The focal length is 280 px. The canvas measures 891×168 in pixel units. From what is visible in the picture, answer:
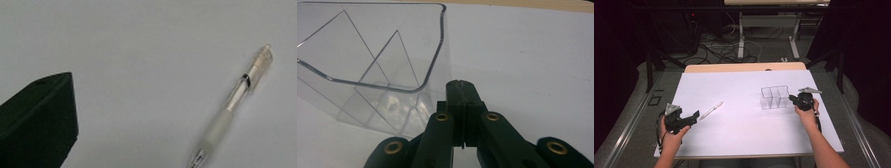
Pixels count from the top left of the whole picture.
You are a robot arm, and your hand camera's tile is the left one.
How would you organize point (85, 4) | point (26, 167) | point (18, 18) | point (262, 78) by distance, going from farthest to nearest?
point (85, 4)
point (18, 18)
point (262, 78)
point (26, 167)

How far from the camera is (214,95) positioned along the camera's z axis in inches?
8.83

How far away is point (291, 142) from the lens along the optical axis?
20.1 centimetres

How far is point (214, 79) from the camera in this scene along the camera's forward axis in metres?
0.235

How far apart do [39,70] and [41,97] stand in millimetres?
158

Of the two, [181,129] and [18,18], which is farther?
[18,18]

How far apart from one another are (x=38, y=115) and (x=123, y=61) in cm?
16.6

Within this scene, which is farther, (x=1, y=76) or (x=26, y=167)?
(x=1, y=76)

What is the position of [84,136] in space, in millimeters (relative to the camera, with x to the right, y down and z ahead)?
(-42, 35, 196)

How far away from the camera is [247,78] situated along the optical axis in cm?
22.3

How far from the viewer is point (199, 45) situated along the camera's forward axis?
0.259m

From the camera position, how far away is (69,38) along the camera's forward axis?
253 mm

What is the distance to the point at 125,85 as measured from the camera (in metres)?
0.225

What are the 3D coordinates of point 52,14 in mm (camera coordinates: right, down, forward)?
(-88, -64, 271)

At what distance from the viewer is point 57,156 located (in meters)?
0.087

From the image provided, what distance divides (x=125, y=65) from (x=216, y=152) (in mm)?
102

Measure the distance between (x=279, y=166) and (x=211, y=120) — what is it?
2.28 inches
